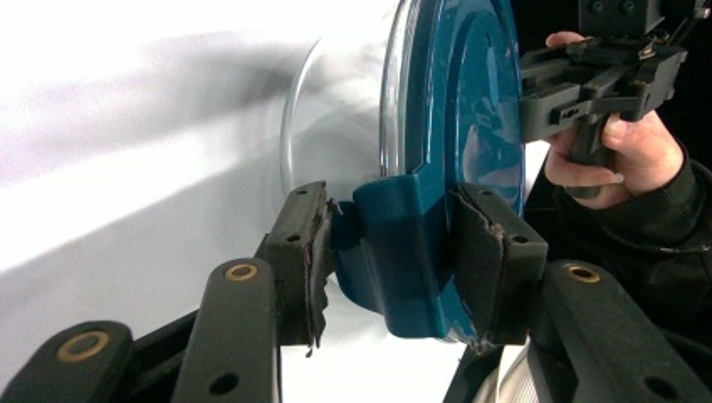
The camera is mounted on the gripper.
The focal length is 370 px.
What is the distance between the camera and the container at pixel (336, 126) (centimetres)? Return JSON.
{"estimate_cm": 19.8}
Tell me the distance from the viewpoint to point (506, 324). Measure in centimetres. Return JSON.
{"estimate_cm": 7.6}
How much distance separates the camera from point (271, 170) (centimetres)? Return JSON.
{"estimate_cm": 17.1}
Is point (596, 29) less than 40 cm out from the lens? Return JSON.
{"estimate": true}
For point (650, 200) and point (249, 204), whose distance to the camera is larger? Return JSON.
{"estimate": "point (650, 200)"}
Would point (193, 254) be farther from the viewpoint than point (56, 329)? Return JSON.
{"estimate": true}
